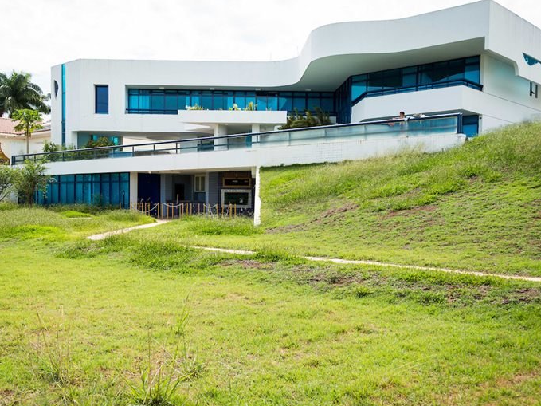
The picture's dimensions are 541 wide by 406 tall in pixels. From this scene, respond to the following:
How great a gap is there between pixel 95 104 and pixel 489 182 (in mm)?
34786

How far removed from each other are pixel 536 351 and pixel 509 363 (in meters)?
0.50

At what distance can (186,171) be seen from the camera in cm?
3067

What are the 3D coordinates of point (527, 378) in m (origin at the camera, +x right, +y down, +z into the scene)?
(2.45, 1.67, 4.63)

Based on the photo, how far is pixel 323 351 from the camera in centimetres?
555

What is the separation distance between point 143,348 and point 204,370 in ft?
3.39

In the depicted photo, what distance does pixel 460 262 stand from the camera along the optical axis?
9620 millimetres

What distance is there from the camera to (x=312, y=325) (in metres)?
6.47

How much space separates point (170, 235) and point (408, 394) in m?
11.6

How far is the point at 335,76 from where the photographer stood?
118 feet

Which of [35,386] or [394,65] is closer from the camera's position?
[35,386]

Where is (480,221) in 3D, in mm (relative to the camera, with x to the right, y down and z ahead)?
(5361, 467, 12412)

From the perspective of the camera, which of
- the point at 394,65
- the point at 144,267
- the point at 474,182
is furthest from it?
the point at 394,65

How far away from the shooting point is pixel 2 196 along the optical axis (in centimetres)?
3224

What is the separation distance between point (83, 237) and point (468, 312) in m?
13.8

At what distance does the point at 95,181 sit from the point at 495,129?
25.1 metres

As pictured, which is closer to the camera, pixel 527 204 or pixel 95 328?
pixel 95 328

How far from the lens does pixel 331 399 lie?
14.5 feet

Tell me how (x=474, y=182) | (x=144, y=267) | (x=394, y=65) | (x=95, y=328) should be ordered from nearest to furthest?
(x=95, y=328) → (x=144, y=267) → (x=474, y=182) → (x=394, y=65)

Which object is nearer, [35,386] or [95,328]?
[35,386]

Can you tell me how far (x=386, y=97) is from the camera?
1182 inches

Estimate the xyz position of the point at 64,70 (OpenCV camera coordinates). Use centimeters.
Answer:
(-1785, -1144, 4201)

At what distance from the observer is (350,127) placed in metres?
23.3
